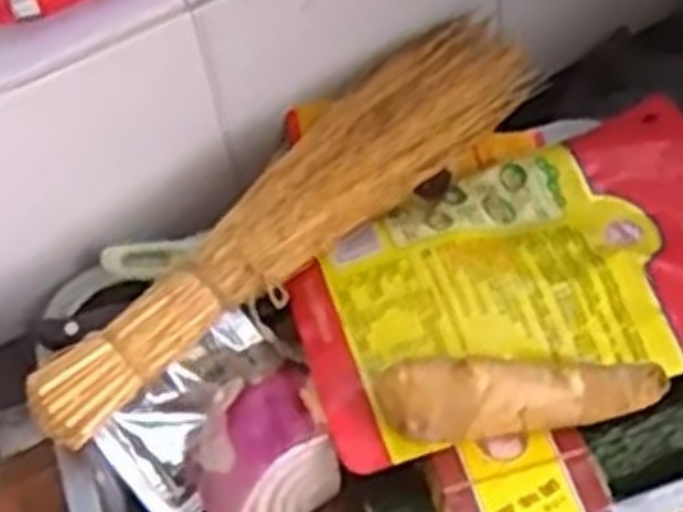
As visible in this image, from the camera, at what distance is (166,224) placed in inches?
23.36

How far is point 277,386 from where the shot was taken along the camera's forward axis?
1.667ft

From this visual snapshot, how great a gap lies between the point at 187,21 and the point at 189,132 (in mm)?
64

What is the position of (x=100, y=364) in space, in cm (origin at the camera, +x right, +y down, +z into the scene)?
(-9.9, 4.5, 50.9)

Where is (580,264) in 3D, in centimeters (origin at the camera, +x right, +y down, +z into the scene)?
(10.3, 0.4, 52.7)

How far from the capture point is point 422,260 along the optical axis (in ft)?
1.75

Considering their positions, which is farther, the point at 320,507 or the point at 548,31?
the point at 548,31

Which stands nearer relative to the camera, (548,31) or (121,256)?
(121,256)

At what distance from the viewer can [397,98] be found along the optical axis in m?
0.55

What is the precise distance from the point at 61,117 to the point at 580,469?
0.25 metres

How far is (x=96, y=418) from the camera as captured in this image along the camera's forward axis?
51.4 centimetres

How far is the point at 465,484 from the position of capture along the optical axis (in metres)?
0.47

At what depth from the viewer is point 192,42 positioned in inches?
20.41

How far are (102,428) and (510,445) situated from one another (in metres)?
0.18

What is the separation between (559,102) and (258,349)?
0.21 m

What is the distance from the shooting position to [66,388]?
0.51 meters

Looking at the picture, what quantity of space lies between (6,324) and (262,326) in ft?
0.42

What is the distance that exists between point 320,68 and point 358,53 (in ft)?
0.07

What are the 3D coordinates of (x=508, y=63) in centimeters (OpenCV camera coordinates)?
(7.5, -8.6, 55.2)

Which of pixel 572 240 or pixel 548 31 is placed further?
pixel 548 31

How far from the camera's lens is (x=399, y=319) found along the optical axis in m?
0.52
